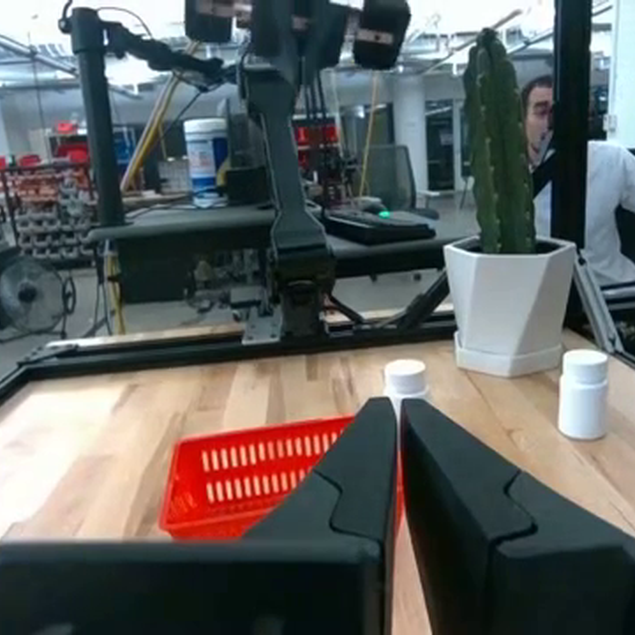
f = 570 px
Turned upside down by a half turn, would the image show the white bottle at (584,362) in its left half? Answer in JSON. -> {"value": "yes"}
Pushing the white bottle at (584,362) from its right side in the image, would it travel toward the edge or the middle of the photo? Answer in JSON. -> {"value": "the middle"}
